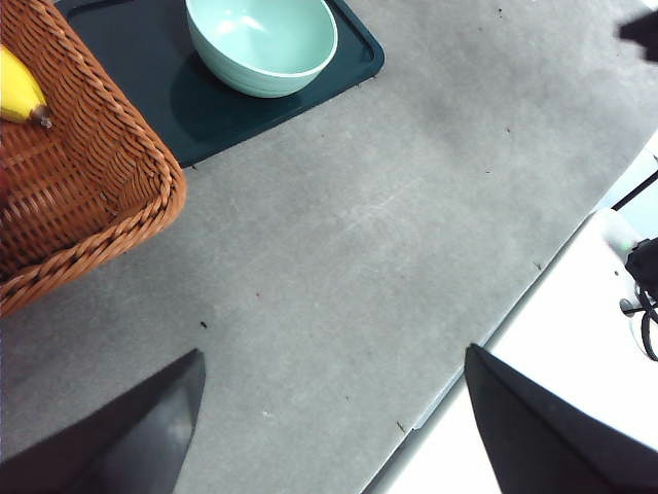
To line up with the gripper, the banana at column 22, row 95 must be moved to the right in this image.
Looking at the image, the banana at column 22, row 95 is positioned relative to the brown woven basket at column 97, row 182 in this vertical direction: up.
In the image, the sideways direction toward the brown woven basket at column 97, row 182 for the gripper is left.
